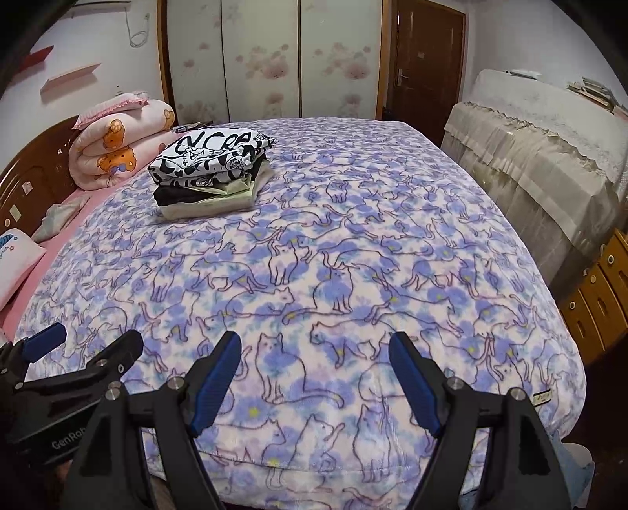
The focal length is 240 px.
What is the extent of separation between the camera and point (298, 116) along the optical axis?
6.156 ft

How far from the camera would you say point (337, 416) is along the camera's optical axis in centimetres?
25.8

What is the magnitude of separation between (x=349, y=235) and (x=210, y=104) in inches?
89.44

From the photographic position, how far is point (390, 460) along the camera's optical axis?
0.696 ft

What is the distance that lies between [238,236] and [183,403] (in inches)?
17.62

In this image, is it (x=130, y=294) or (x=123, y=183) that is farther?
(x=123, y=183)

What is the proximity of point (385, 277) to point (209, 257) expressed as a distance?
1.098ft

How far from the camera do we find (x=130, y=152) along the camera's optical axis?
85.7 centimetres

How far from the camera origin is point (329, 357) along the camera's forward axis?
31.4 cm

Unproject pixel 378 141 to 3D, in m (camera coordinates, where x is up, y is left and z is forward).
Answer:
(0.588, -0.291, 0.961)

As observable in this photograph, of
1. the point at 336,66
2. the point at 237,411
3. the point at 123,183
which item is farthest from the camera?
the point at 336,66

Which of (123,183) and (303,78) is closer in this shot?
(123,183)

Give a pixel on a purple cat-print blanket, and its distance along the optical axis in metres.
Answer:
(334, 275), 0.414 metres

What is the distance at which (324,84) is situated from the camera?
1.65 m

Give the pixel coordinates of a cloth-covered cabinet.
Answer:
(550, 165)

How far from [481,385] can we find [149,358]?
504mm

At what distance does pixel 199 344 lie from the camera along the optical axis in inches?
12.62

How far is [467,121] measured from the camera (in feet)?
4.02

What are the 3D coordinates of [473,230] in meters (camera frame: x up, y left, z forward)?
(0.096, -0.385, 0.489)
